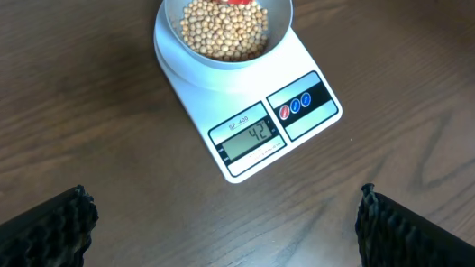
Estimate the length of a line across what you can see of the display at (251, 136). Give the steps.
True size ~ 5.1 cm
Opposite edges: (226, 152), (267, 127)
Size in the image = sqrt((267 - 226)**2 + (152 - 127)**2) = 48 px
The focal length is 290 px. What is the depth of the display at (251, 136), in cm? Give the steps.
Distance from the camera = focal length * true size / size in the image = 290 * 5.1 / 48 = 30.8 cm
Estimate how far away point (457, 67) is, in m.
0.377
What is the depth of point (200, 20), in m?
0.301
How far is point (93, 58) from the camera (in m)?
0.332
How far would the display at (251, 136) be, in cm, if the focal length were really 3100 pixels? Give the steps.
Distance from the camera = focal length * true size / size in the image = 3100 * 5.1 / 48 = 329.4 cm
